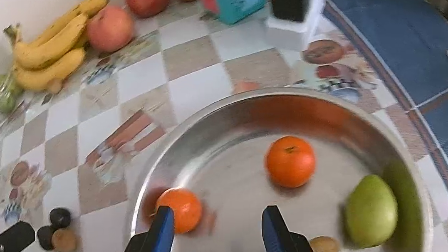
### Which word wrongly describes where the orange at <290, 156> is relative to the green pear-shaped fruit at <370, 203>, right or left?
right

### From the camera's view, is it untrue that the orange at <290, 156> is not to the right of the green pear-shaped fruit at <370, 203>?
no

